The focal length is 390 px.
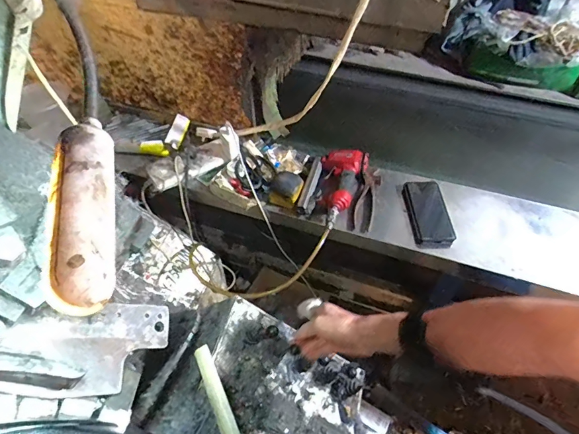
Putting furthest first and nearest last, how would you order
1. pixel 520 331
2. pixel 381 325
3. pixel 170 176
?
pixel 170 176 > pixel 381 325 > pixel 520 331

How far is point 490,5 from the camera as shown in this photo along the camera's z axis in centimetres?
122.8

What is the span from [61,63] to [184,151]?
0.467 meters

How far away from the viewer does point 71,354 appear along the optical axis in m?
0.363

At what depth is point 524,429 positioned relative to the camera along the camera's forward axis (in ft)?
4.217

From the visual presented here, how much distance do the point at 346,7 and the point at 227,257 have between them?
3.757 ft

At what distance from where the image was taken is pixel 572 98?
1.180m

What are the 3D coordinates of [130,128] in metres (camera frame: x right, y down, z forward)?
(-0.454, -0.253, 1.124)

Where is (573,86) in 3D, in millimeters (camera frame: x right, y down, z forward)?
(840, -387, 1165)

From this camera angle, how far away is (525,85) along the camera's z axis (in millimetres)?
1227

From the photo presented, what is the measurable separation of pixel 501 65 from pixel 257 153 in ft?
2.695

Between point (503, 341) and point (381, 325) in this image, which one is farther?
point (381, 325)

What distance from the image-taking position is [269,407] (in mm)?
716

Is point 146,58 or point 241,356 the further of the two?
point 146,58

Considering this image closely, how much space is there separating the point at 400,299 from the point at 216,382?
1.044 m

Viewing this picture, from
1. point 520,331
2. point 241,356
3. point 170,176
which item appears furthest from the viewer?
point 170,176

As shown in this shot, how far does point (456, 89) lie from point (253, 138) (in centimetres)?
70.3

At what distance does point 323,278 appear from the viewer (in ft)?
5.135

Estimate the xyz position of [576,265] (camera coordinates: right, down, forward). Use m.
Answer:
(0.588, 0.100, 0.806)

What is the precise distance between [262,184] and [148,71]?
42.7cm

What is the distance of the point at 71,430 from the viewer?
0.304 meters

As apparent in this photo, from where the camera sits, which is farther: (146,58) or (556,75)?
(556,75)

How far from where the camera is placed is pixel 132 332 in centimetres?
40.7
